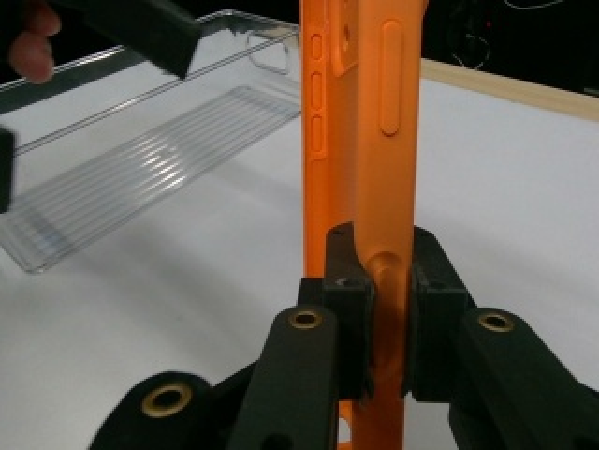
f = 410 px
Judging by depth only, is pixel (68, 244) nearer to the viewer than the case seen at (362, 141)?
no
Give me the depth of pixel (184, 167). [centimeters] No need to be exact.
It's roughly 33 cm from the lens.
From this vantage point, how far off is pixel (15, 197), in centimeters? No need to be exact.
The camera is 32 cm from pixel (15, 197).
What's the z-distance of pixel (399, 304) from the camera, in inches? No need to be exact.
3 in from the camera.
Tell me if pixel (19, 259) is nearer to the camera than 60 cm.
yes
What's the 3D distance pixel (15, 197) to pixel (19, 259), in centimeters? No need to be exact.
I get 7 cm.
